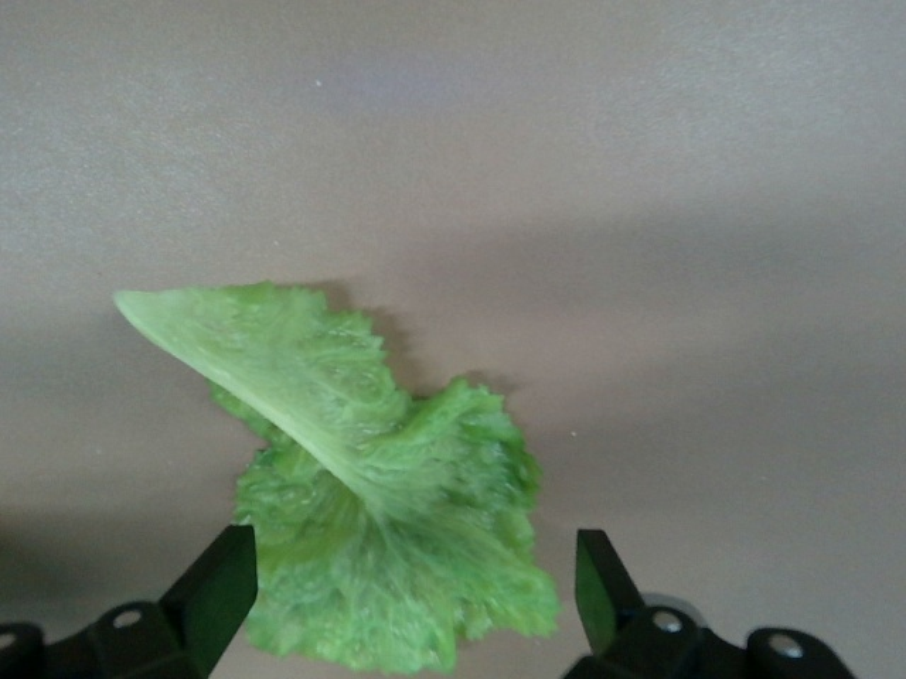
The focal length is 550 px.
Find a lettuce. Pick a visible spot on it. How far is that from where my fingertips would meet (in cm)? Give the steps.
Where the fingertips would meet: at (420, 541), depth ≈ 16.4 cm
Lettuce: at (385, 498), depth ≈ 18.1 cm
Ahead = object depth − fingertip depth = 18.1 − 16.4 = 1.7 cm
Right of the fingertips ≈ -1.3 cm
Down from the fingertips ≈ -0.8 cm
Straight-line distance = √(ahead² + right² + down²) = √(1.7² + (-1.3)² + (-0.8)²) = 2.3 cm
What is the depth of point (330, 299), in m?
0.18
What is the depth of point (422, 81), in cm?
16.7
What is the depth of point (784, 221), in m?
0.18
